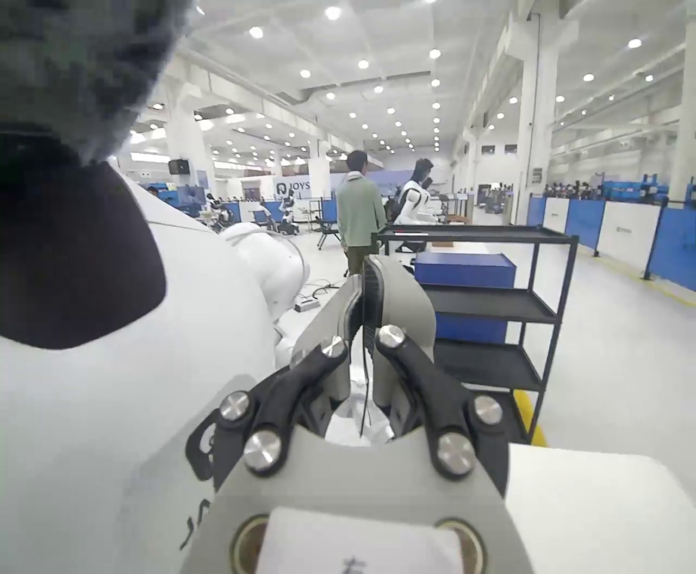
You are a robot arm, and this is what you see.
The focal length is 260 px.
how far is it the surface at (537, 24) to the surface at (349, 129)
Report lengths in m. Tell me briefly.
3.62 m
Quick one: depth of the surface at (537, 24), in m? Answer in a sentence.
It's roughly 3.34 m from the lens.
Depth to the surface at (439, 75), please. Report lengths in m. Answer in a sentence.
The surface at (439, 75) sits about 4.88 m away.
